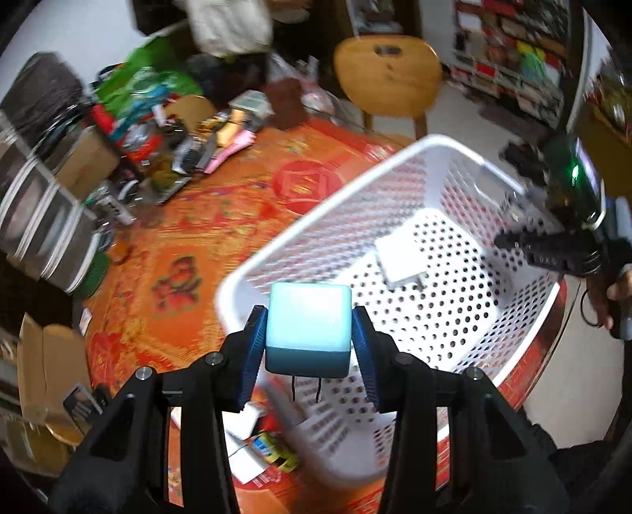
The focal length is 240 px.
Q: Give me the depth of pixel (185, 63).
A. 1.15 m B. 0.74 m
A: B
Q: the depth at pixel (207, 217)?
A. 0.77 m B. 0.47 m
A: B
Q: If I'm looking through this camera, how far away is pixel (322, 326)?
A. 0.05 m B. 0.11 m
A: B
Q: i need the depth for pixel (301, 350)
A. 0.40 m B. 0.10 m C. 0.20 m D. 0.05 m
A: B
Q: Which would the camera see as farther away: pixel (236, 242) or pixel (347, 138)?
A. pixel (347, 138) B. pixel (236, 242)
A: A
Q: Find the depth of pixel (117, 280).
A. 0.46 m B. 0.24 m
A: A
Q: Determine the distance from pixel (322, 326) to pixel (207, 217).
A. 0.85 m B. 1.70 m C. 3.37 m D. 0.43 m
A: D
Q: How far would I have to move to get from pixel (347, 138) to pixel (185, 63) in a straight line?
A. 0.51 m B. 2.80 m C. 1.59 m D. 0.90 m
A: D
